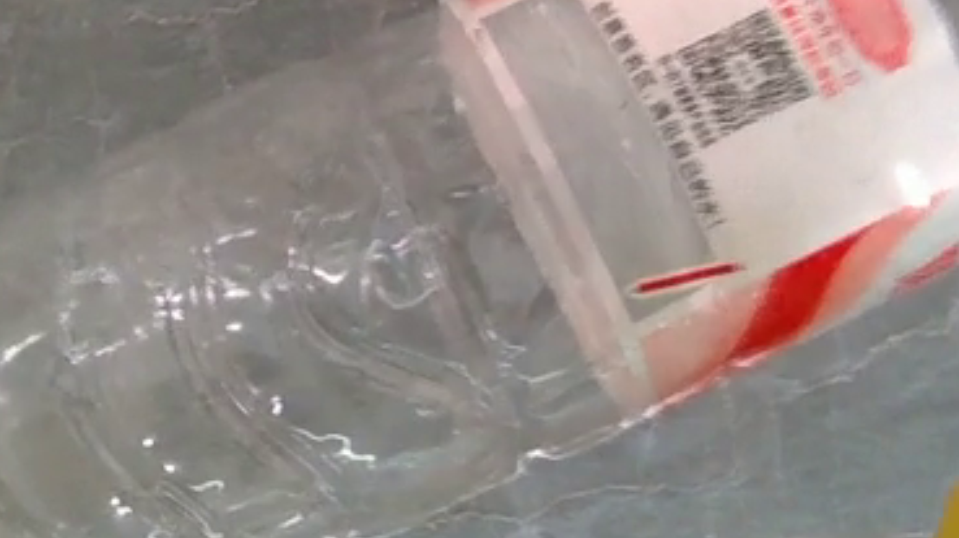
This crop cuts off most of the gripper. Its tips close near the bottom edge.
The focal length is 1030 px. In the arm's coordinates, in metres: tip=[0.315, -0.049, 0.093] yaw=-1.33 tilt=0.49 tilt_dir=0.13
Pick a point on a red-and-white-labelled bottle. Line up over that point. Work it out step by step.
Red-and-white-labelled bottle: at (736, 144)
Spot straight below the gripper: (402, 364)
Offset right in the picture ≈ 0.036 m
Offset up in the picture ≈ 0.034 m
Picture right, in the arm's axes = (cos(yaw), sin(yaw)) = (cos(-1.33), sin(-1.33)) = (0.238, -0.971)
Picture up, in the arm's axes = (-sin(yaw), cos(yaw)) = (0.971, 0.238)
Move = offset right * picture right + offset up * picture up = 0.036 * (0.238, -0.971) + 0.034 * (0.971, 0.238) = (0.042, -0.027) m
Goal = tip + move = (0.315, -0.049) + (0.042, -0.027) = (0.357, -0.076) m
Distance to move = sqrt(0.042^2 + (-0.027)^2) = 0.050 m
Lined up already (within 0.02 m)? 0.050 >= 0.02, so no
